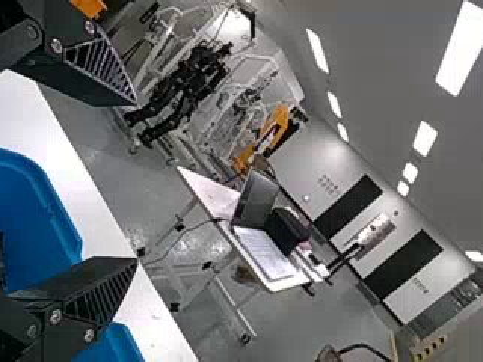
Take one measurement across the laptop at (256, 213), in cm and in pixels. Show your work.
True size ≈ 36.7 cm
Opposite edges: (249, 177), (270, 279)
Apparent size = √((270 − 249)² + (279 − 177)²) = 104 px
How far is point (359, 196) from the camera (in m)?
8.07
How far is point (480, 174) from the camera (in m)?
4.32
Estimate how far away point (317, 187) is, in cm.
819.5
